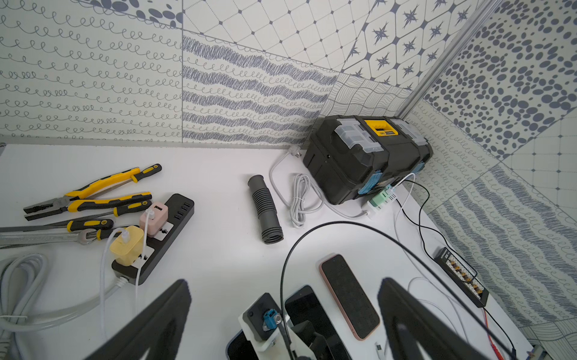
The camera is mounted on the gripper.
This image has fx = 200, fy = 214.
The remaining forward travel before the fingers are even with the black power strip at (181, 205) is 11 in.
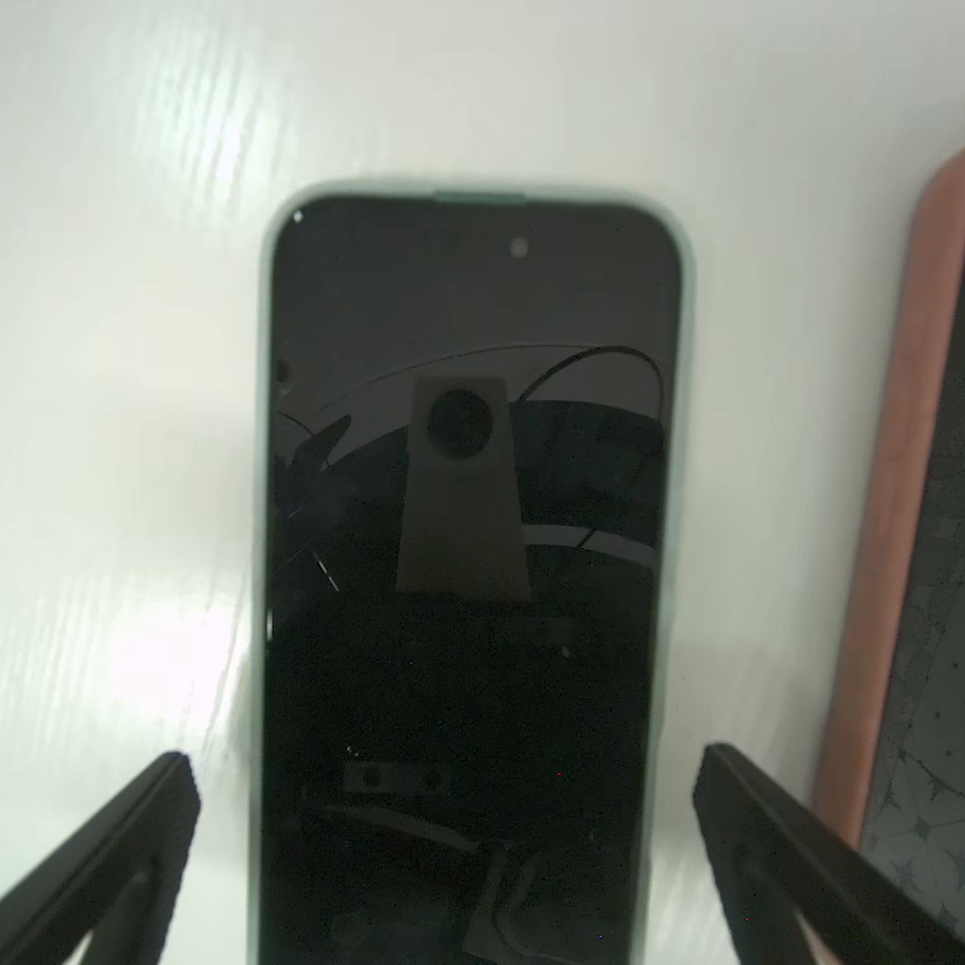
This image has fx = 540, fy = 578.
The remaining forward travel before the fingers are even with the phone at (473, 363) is 1 in.
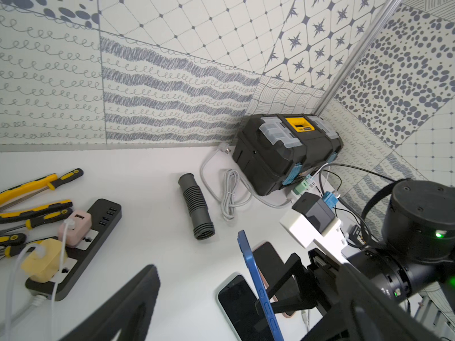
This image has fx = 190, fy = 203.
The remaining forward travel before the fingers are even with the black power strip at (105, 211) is 9 in.
